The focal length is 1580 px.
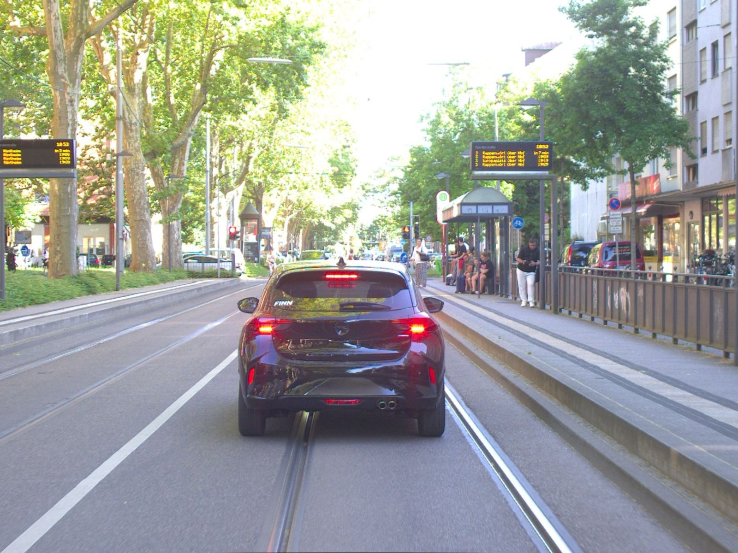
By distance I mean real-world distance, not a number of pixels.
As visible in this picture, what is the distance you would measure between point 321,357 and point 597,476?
2479 millimetres

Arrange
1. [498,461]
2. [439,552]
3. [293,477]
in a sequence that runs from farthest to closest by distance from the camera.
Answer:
[498,461]
[293,477]
[439,552]

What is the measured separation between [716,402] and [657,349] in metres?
7.09

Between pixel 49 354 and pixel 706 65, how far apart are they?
43681 millimetres

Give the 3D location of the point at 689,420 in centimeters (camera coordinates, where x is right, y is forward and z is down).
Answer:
(226, 1119, 101)

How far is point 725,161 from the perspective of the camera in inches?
2316

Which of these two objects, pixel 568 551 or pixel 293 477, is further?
pixel 293 477

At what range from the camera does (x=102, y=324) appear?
3035 cm

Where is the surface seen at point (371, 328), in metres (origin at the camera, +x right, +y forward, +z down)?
(0.02, 12.22, 0.40)

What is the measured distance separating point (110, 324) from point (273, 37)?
40855 millimetres

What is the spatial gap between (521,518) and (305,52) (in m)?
58.2

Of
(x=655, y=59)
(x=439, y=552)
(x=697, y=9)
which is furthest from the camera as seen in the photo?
(x=697, y=9)

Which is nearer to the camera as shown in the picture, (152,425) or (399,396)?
(399,396)

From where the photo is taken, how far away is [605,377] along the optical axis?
49.1ft

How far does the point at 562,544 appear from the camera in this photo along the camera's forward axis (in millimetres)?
8434

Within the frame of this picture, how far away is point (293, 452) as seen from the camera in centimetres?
1212

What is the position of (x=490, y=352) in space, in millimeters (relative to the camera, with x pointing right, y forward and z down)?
(1675, 21794, 1035)

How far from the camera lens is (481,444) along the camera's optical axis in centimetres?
1252

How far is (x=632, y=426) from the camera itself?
36.9ft

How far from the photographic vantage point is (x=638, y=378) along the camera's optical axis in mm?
15055

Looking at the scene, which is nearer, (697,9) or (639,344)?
(639,344)

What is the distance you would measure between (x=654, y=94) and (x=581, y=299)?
2255cm

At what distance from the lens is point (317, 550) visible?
27.0 feet
